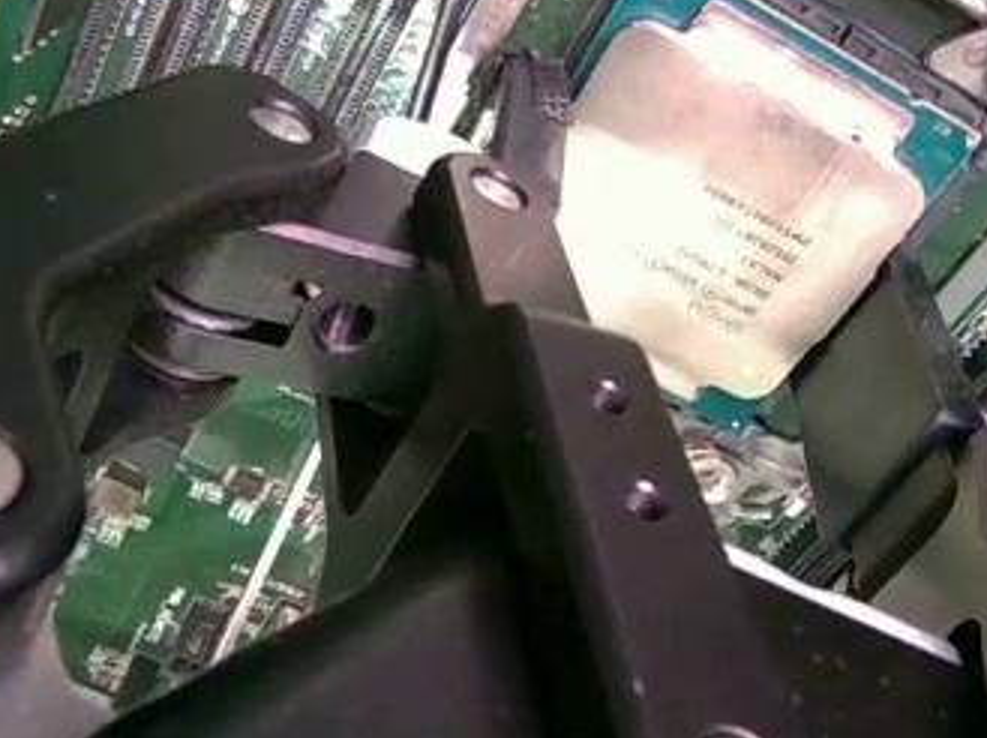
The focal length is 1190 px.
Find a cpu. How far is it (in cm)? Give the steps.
Pixel: (748, 211)
Opposite edges: (571, 111), (869, 279)
Size in the image = sqrt((869 - 571)^2 + (279 - 111)^2) = 342 px
True size ≈ 4.4 cm
Distance = focal length * true size / size in the image = 1190 * 4.4 / 342 = 15.3 cm
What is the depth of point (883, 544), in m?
0.128
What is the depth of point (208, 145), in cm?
10.0
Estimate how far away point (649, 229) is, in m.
0.150
